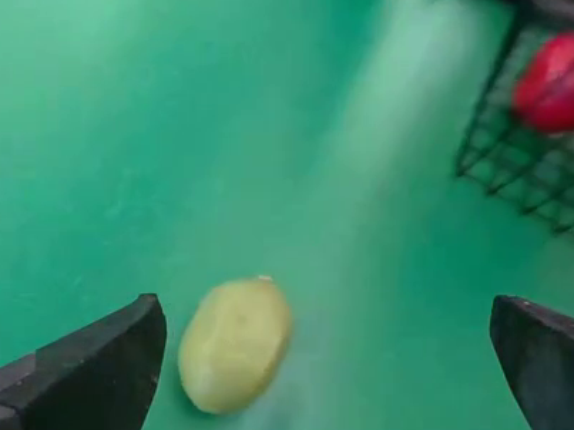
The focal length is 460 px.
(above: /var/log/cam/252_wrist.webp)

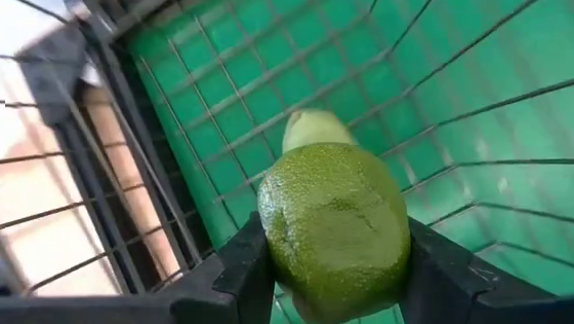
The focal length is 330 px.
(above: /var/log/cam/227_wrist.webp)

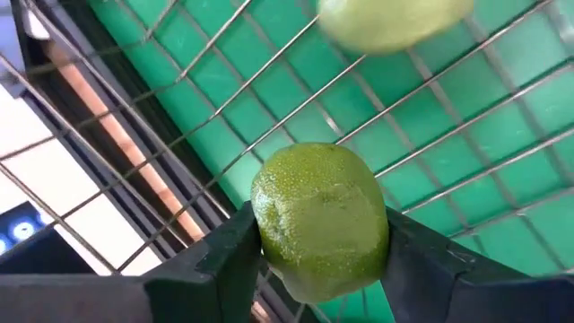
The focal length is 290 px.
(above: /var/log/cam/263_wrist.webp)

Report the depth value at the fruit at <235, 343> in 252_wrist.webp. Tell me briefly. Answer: Somewhere near 0.176 m.
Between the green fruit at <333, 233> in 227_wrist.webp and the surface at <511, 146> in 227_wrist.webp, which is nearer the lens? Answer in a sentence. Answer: The green fruit at <333, 233> in 227_wrist.webp is nearer the lens.
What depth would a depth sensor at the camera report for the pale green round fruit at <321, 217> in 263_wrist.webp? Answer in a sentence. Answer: Its depth is about 0.082 m.
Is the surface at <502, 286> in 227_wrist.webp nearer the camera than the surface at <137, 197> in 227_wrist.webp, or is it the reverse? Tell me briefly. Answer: Looks like the surface at <502, 286> in 227_wrist.webp.
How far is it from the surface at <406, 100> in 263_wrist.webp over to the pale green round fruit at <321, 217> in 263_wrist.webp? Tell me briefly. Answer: Just about 0.098 m.
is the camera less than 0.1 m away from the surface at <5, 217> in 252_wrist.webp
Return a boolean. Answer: False
